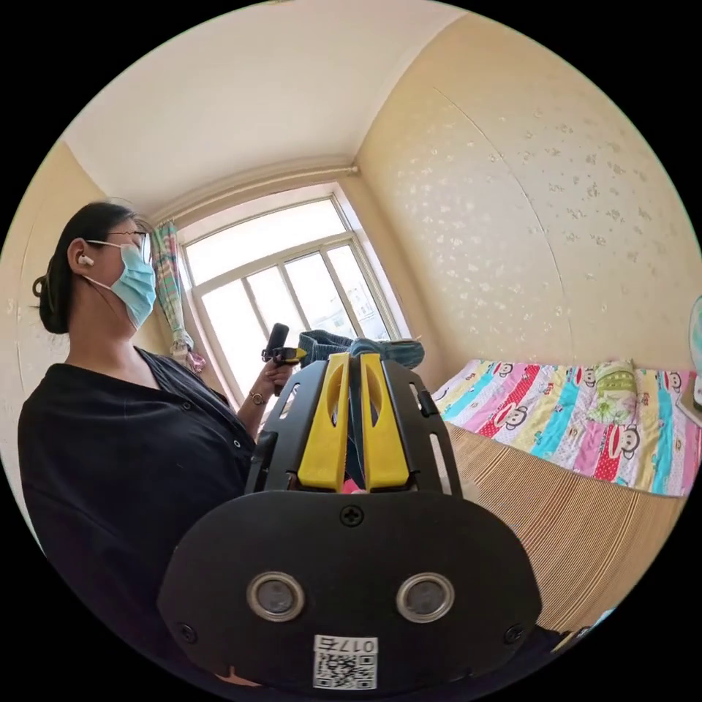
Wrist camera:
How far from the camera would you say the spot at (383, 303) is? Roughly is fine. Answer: 248 cm
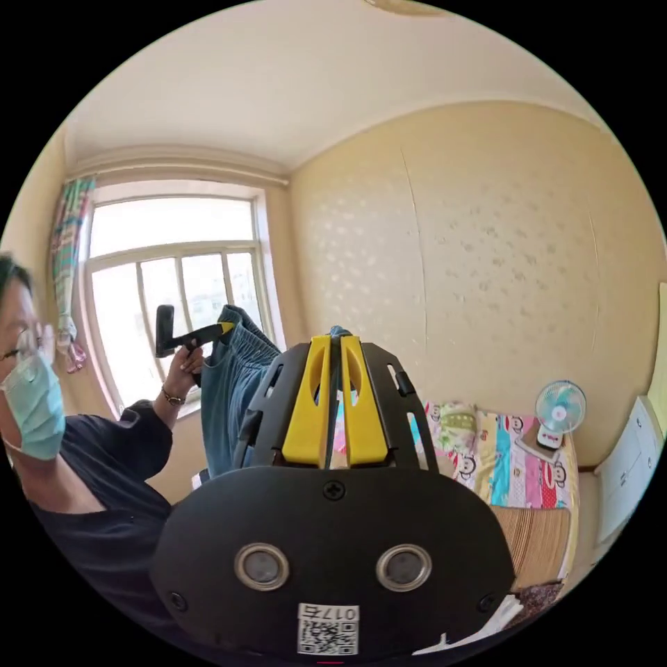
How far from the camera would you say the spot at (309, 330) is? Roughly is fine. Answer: 266 cm
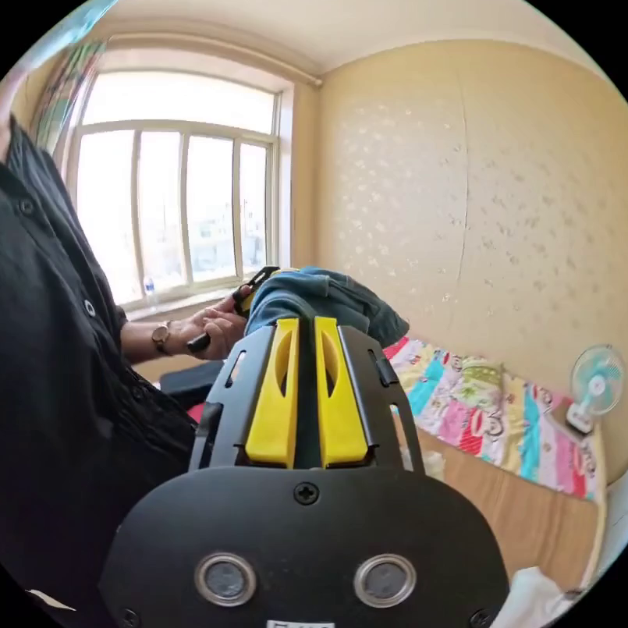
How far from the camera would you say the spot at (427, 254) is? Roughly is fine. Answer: 169 cm
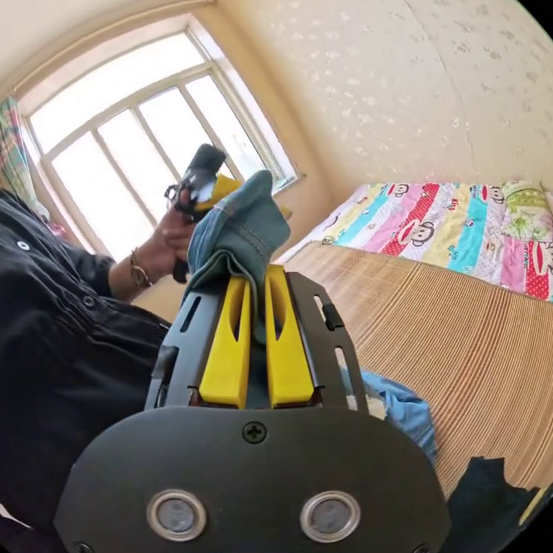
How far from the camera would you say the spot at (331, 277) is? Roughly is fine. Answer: 116 cm
